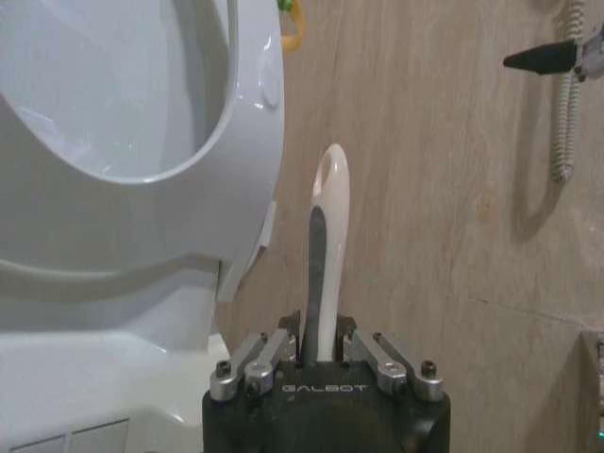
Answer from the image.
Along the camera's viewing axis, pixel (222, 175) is 0.313 m out.
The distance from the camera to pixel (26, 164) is 0.200 m.
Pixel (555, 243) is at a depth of 0.462 m.
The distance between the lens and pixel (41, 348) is 0.241 m.
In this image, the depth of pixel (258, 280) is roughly 0.758 m.
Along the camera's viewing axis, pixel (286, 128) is 0.793 m out.
